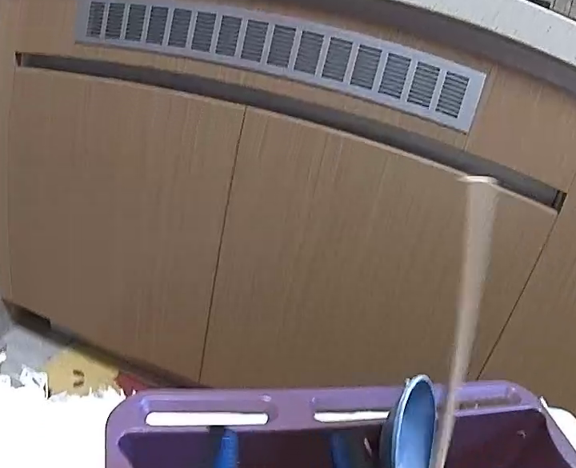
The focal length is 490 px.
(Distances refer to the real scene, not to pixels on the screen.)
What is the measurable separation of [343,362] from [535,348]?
30.7 centimetres

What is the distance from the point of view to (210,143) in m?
0.700

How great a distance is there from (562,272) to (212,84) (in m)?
0.551

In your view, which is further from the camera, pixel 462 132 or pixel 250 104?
pixel 250 104

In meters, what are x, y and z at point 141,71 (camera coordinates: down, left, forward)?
(-0.249, 0.216, 0.690)

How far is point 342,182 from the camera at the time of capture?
26.13 inches

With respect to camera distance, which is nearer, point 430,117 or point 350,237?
point 430,117

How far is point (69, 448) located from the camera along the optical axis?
23.8cm

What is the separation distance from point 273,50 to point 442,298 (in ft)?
1.361

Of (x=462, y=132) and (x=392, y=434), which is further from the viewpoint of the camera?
(x=462, y=132)

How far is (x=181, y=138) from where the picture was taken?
2.325 feet

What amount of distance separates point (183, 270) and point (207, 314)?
87 mm

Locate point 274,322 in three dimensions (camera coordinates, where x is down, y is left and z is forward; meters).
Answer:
(0.140, 0.021, 0.778)

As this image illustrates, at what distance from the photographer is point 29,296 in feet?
3.094

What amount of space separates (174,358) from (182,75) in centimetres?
50.7

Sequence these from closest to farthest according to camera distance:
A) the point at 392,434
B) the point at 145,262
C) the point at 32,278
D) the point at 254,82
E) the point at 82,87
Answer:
1. the point at 392,434
2. the point at 254,82
3. the point at 82,87
4. the point at 145,262
5. the point at 32,278

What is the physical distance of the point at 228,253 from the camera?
2.485 feet

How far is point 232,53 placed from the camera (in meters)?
0.644

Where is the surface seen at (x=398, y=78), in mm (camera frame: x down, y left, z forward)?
(-201, -138, 595)

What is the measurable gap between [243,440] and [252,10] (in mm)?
589

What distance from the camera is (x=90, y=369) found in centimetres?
97.7

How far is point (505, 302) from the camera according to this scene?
65.3 centimetres

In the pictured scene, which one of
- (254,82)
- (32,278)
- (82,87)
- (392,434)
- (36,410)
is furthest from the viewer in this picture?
(32,278)
